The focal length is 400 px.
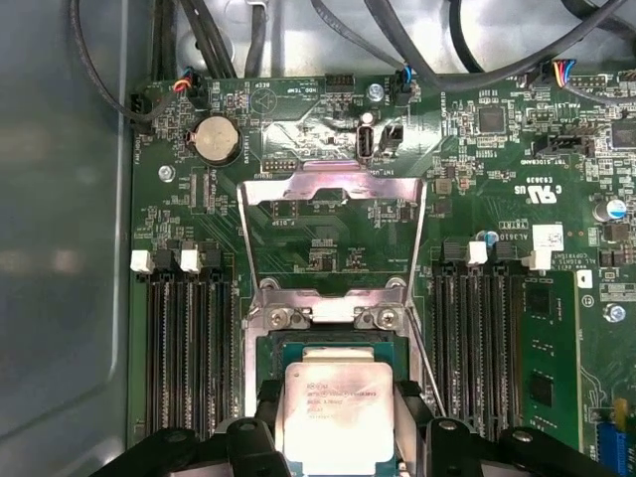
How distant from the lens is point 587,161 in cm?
17.2

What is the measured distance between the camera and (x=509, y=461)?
3.99 inches

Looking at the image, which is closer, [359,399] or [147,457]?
[147,457]

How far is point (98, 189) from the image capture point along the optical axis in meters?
0.158

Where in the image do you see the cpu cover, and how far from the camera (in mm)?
(333, 188), 174 mm

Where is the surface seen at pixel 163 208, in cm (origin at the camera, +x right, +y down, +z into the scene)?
(-6.8, -1.6, 17.7)

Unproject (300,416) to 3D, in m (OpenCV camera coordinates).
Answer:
(-0.006, 0.069, 0.155)

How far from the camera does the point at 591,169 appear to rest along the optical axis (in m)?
0.171

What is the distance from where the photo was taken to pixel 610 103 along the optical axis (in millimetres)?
160

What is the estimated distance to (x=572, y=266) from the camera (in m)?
0.169

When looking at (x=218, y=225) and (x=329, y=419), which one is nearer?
(x=329, y=419)

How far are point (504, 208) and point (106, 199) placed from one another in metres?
0.170

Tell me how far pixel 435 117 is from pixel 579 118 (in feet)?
0.208

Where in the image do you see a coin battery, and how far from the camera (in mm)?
(214, 139), 172 mm

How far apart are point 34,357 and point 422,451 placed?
0.120 meters

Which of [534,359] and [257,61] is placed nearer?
[534,359]

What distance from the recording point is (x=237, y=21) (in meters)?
0.200

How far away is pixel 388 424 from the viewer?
6.11 inches

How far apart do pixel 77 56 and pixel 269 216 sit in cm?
9.4
